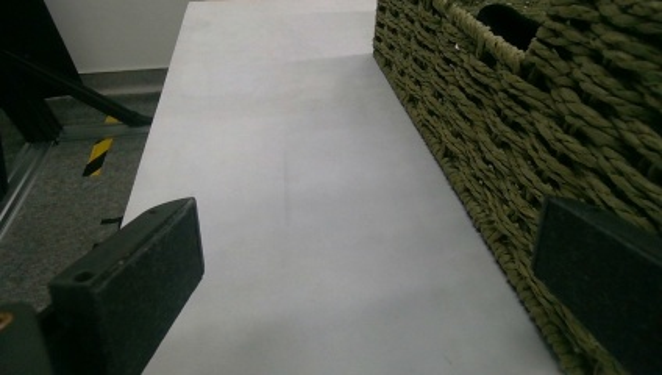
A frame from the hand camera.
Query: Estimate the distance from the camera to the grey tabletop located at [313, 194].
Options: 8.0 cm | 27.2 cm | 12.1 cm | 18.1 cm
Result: 18.1 cm
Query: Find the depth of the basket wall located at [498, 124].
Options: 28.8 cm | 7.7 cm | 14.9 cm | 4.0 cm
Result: 14.9 cm
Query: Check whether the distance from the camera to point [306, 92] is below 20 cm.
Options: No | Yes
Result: No
